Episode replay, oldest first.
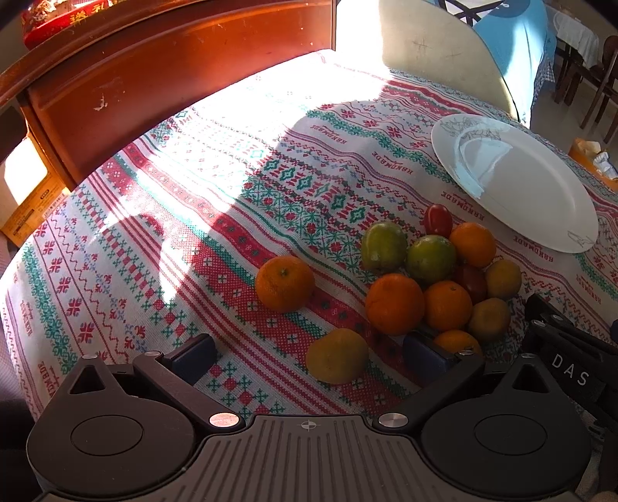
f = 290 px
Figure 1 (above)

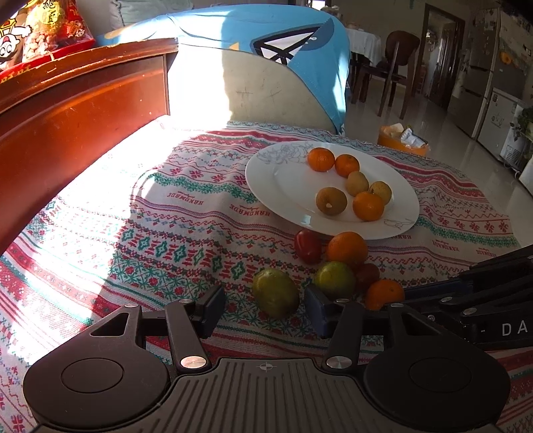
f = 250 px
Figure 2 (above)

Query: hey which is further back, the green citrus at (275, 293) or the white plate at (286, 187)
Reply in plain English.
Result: Between the green citrus at (275, 293) and the white plate at (286, 187), the greater distance from the camera belongs to the white plate.
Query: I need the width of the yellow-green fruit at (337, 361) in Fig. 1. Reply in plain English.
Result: The real width of the yellow-green fruit at (337, 361) in Fig. 1 is roughly 3.1cm.
